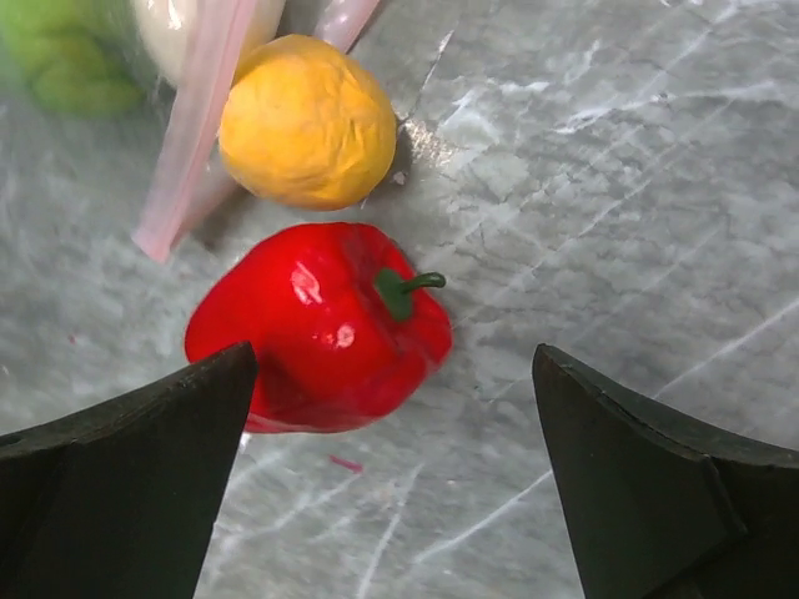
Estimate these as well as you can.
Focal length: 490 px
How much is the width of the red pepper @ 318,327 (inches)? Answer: 2.8 in
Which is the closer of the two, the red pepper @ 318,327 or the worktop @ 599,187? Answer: the red pepper
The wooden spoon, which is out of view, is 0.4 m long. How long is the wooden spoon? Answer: The wooden spoon is 0.4 m long.
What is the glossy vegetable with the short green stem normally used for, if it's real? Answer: Cooking and eating
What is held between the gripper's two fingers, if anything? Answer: Nothing
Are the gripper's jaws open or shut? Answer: The gripper's jaws are open.
